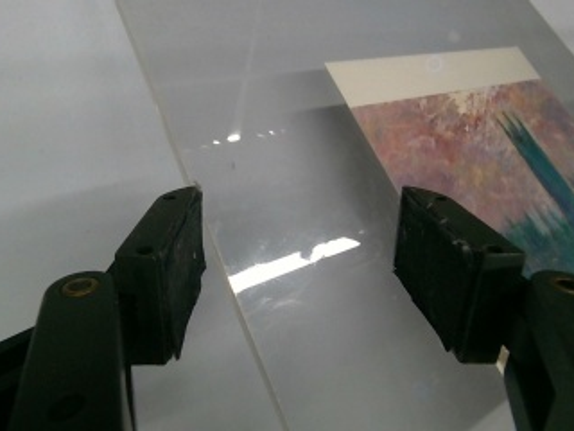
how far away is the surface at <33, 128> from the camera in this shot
about 12.6cm
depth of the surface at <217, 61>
about 16.4cm
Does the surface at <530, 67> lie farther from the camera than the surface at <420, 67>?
yes
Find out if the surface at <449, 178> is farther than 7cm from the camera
yes
